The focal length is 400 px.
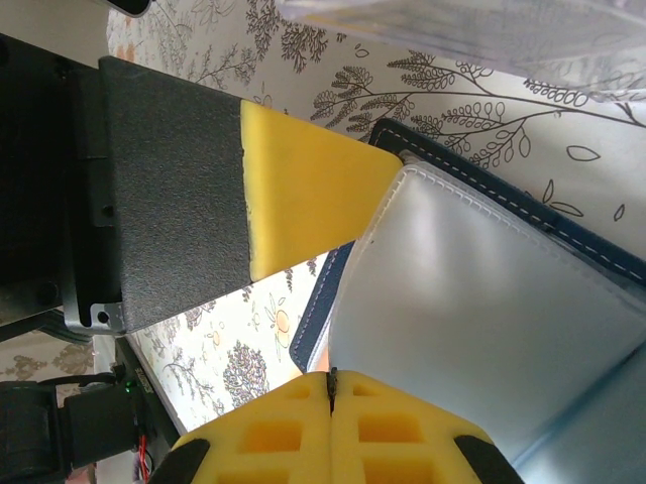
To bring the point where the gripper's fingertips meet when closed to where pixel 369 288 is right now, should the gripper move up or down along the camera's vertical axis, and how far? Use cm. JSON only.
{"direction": "up", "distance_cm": 2.1}

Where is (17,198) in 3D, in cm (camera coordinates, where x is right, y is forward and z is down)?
(-6.6, 8.4, -0.9)

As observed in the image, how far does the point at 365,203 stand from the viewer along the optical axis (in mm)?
88

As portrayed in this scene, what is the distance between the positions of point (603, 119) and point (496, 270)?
38mm

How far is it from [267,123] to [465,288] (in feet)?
0.203

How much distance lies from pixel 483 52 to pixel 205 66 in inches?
7.15

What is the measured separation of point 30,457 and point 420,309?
345mm

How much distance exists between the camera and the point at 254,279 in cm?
7.8

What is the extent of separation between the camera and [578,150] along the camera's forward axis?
8.4 centimetres

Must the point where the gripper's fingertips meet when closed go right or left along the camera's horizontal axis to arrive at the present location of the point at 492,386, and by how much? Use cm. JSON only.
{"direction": "right", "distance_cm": 3.9}

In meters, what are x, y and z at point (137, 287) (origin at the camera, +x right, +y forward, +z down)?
(-0.040, 0.083, 0.010)

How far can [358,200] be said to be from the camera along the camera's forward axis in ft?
0.284

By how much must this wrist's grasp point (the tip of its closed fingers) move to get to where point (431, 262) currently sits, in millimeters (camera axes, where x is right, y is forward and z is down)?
(27, 11, -30)

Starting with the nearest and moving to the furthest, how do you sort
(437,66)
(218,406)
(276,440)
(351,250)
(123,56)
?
(276,440) → (437,66) → (351,250) → (218,406) → (123,56)

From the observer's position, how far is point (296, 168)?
7.8 centimetres

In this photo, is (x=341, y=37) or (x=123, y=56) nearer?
(x=341, y=37)

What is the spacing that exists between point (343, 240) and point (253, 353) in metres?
0.141

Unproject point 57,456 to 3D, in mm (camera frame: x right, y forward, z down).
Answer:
(-216, 314, 173)

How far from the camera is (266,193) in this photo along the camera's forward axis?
0.249 ft

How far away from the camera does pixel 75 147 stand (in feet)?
0.294

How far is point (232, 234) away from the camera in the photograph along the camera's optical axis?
7.8 cm

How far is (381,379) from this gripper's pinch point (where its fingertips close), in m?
0.033

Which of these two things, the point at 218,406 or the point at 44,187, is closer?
the point at 44,187

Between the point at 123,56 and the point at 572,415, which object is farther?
the point at 123,56

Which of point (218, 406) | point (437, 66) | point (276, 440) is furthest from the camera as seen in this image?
point (218, 406)

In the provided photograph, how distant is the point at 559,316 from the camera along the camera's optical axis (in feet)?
0.275

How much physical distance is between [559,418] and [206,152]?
0.094 meters
